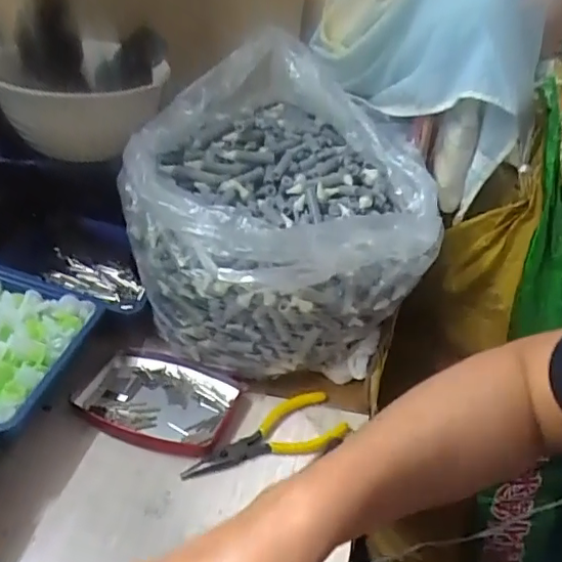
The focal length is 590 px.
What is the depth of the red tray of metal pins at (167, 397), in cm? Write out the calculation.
Edges: (91, 380), (226, 428)
Actual size parallel to the image plane ≈ 11.2 cm
Apparent size = √((226 − 91)² + (428 − 380)²) = 143 px
Depth = focal length × actual size ÷ apparent size = 590 × 11.2 ÷ 143 = 46.2 cm
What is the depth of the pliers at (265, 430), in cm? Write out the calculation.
Edges: (188, 468), (347, 434)
Actual size parallel to the image plane ≈ 12.2 cm
Apparent size = √((347 − 188)² + (468 − 434)²) = 163 px
Depth = focal length × actual size ÷ apparent size = 590 × 12.2 ÷ 163 = 44.2 cm
